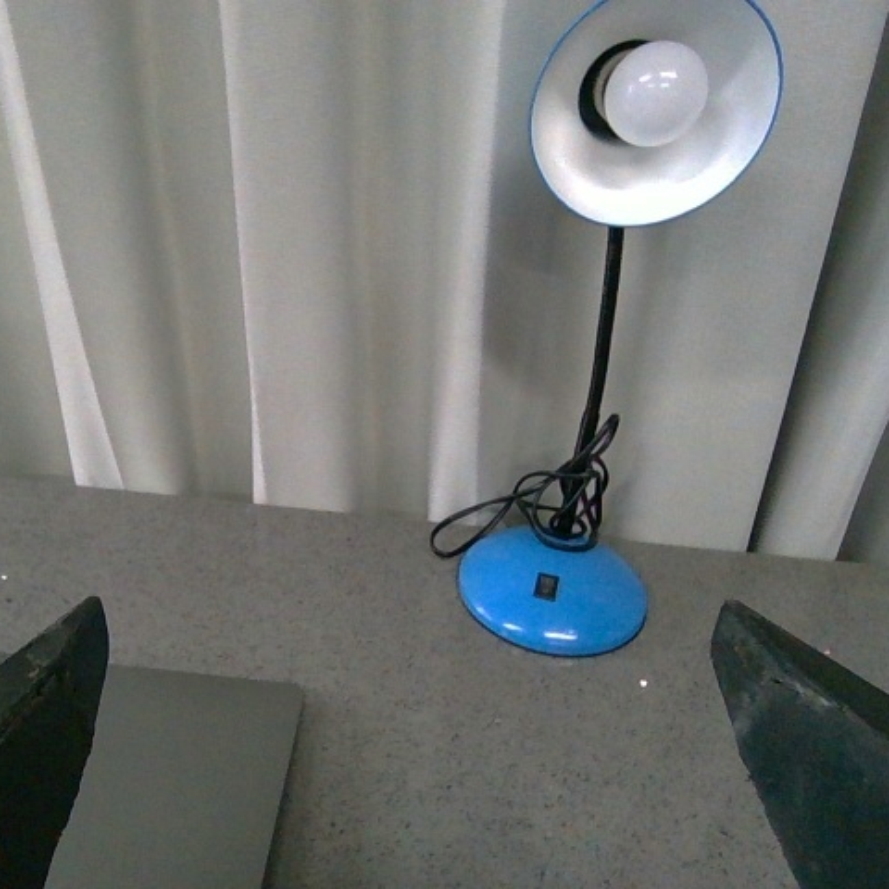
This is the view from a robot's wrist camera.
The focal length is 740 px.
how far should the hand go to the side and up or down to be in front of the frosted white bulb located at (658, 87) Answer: Shift it 14.8 cm to the right and 4.6 cm up.
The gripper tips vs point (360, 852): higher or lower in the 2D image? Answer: In the 2D image, the gripper tips appear higher than point (360, 852).
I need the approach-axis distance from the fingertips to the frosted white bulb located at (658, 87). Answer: Around 32.3 cm forward.
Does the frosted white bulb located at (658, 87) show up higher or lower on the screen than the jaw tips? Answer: The frosted white bulb located at (658, 87) is higher in the photo.
